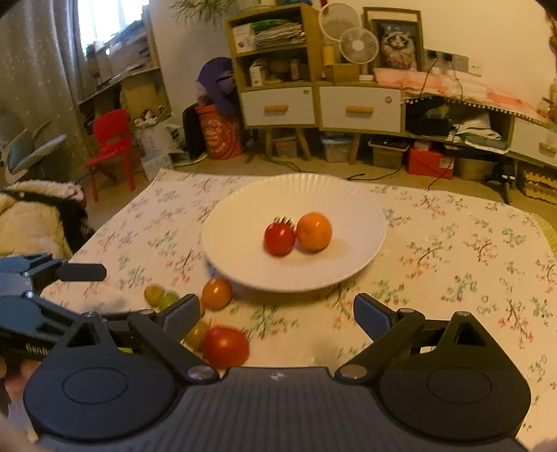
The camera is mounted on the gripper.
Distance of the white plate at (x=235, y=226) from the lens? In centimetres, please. Relative to the camera, the white plate at (x=235, y=226) sits at a depth of 32.2 cm.
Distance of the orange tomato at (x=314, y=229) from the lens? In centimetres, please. Relative to the camera, the orange tomato at (x=314, y=229) sits at a depth of 27.7 cm.
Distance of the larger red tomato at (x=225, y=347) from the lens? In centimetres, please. Relative to the camera, the larger red tomato at (x=225, y=347) sits at a depth of 19.3 cm.
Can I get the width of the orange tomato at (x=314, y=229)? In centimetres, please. The real-world width of the orange tomato at (x=314, y=229) is close to 4.0 cm.
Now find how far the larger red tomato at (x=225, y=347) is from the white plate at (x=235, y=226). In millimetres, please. The segment joining the white plate at (x=235, y=226) and the larger red tomato at (x=225, y=347) has a length of 165 mm.
